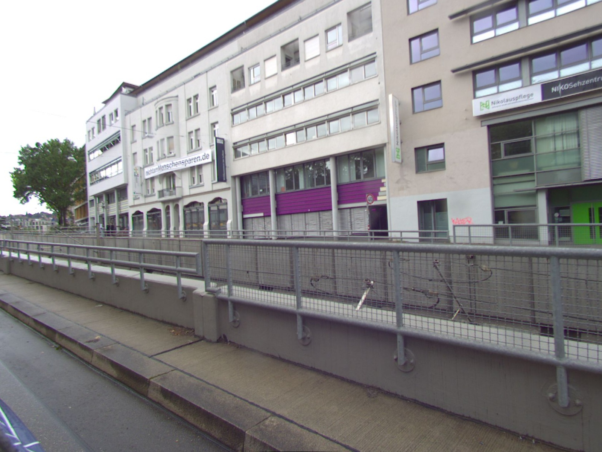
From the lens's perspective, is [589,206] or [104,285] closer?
[104,285]

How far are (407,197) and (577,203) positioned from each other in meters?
8.67

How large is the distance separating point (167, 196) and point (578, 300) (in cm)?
3970

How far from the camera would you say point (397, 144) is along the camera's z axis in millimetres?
22927

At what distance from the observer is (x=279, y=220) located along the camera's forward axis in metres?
31.9

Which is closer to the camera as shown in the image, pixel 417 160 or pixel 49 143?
pixel 417 160

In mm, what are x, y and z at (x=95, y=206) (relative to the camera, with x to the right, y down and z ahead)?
(-32288, -3022, 58774)

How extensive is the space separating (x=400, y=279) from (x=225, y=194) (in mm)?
26224

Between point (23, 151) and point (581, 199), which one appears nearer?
point (581, 199)

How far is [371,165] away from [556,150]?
14.3 metres

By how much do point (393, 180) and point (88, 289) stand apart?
20.2 m

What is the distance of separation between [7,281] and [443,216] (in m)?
21.0

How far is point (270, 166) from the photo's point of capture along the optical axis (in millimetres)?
31252

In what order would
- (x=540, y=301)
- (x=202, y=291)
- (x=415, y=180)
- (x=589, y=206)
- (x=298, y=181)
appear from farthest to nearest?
1. (x=298, y=181)
2. (x=415, y=180)
3. (x=589, y=206)
4. (x=202, y=291)
5. (x=540, y=301)

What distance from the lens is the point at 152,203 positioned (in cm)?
4398

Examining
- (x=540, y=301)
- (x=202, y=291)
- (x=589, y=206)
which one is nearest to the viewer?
(x=540, y=301)

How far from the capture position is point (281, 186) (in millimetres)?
32211

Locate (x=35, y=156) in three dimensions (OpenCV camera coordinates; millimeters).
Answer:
(-49623, -12685, 69947)

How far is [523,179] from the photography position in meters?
20.0

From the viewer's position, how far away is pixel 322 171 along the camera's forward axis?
32.0 meters

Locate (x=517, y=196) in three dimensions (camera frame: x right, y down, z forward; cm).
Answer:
(1161, -155, 2021)

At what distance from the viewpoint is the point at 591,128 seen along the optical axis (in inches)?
712

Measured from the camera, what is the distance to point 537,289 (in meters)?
9.15
